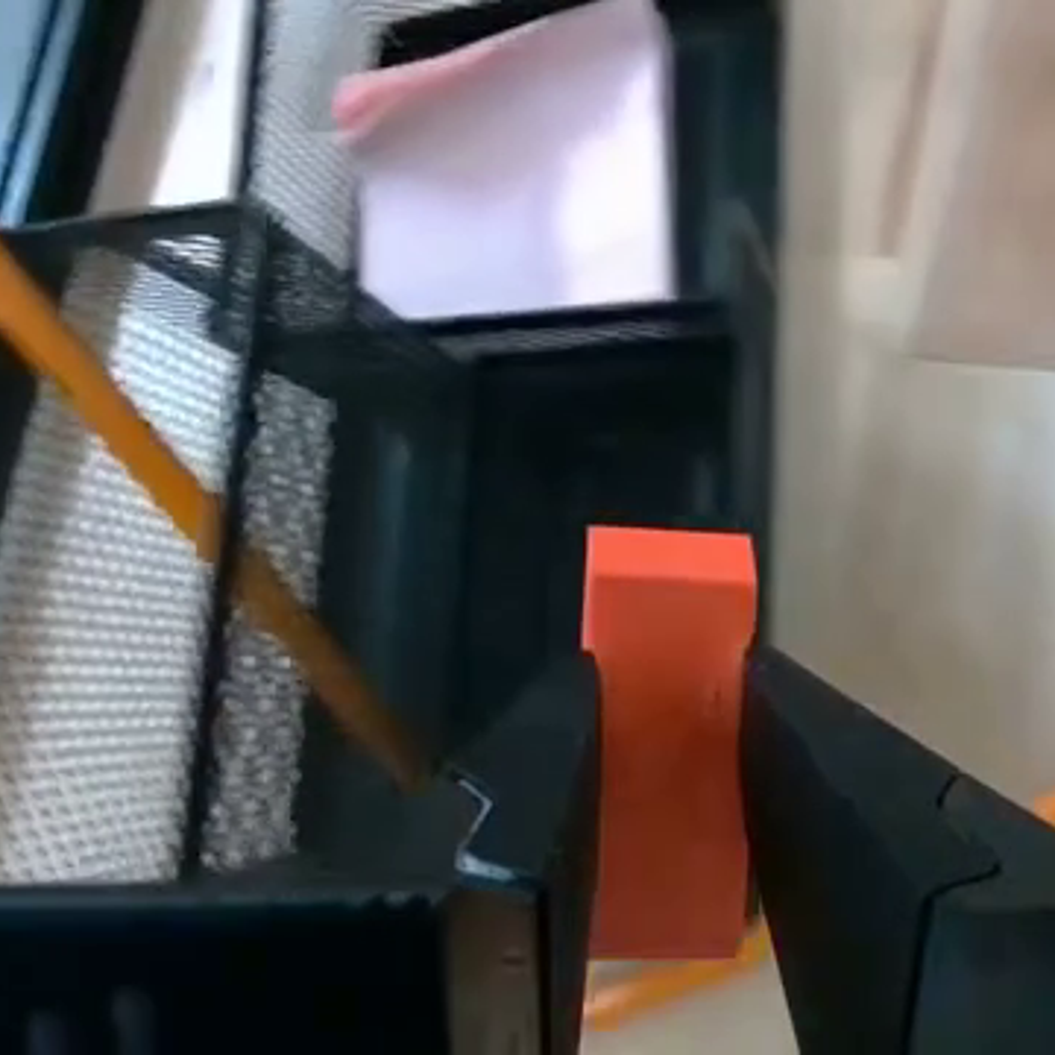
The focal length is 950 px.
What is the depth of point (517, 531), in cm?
20.1
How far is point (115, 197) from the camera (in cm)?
27.2
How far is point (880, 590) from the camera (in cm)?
18.4
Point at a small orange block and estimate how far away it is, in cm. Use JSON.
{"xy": [666, 719], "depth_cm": 9.9}
